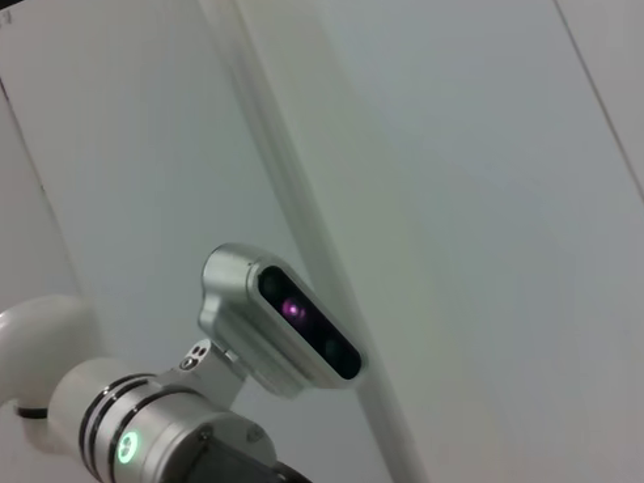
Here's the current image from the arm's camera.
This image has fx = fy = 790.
> Is it more than 0.6 m from the camera to pixel 12,217?
Yes.
> How much distance separates the camera from pixel 160,287?
1.33 m.
> Distance to pixel 42,5 exceeds distance to pixel 604,440 by how much?
0.71 m.
> How far does the camera sit from pixel 210,121?
1.35 m.
> What's the distance to pixel 35,71 from the camera position?
1.35 m.
> Find the depth of pixel 92,179.
1.34 m.
> What's the length of the vector from pixel 12,217 to pixel 92,179?
0.14 m.
